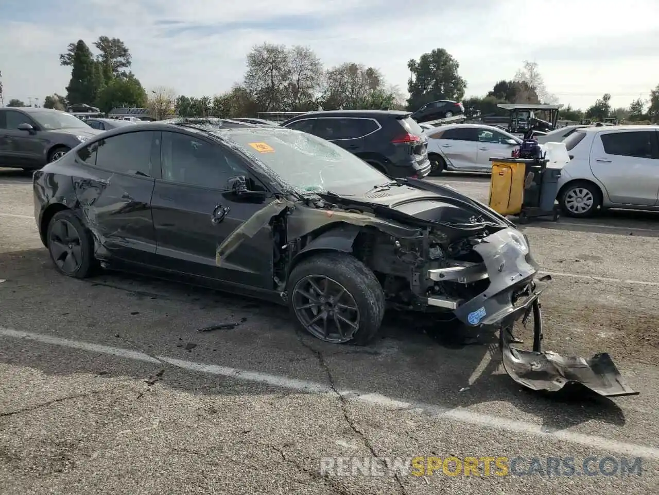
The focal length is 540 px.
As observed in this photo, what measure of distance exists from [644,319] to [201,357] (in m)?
3.78

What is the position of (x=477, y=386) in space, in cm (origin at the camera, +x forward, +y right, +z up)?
(351, 96, -90)

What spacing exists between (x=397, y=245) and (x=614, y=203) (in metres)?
6.97

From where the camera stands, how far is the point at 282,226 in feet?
13.9

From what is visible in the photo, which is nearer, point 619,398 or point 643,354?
point 619,398

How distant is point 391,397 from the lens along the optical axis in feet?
11.0

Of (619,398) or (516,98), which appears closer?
(619,398)

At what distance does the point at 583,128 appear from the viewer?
34.8ft

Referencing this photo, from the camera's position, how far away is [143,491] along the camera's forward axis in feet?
8.24

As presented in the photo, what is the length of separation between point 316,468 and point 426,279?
5.27ft

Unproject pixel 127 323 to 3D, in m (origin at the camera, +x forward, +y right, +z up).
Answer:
(4.52, -1.68, -0.63)

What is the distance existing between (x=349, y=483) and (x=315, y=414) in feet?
2.04

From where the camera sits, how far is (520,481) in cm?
261

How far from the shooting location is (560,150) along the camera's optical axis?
943 cm

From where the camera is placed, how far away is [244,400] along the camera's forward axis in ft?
10.8

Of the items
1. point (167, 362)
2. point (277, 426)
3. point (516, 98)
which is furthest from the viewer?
point (516, 98)

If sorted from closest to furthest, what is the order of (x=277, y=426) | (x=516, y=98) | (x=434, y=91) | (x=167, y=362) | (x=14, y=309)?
(x=277, y=426) → (x=167, y=362) → (x=14, y=309) → (x=516, y=98) → (x=434, y=91)

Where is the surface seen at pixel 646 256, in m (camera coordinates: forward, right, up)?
(6.97, 4.07, -0.11)

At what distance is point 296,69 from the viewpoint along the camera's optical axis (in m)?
53.9

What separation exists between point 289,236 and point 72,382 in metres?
1.80

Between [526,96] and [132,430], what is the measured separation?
215ft

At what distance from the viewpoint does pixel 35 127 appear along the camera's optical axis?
42.5 ft

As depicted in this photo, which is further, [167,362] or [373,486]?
[167,362]
